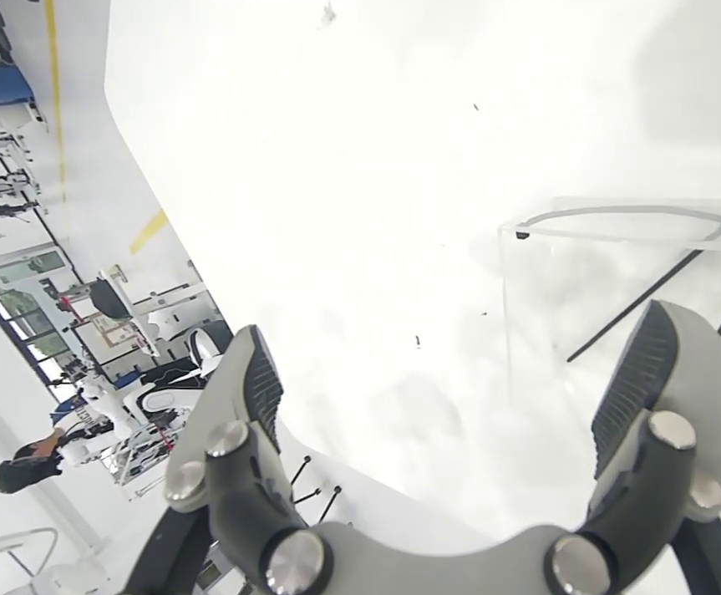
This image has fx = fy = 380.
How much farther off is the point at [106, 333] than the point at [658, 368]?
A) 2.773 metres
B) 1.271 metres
A

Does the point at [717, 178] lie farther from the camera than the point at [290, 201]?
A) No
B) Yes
A

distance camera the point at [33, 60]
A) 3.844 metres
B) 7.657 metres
A

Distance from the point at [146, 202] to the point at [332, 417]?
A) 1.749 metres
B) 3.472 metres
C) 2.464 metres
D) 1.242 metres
B

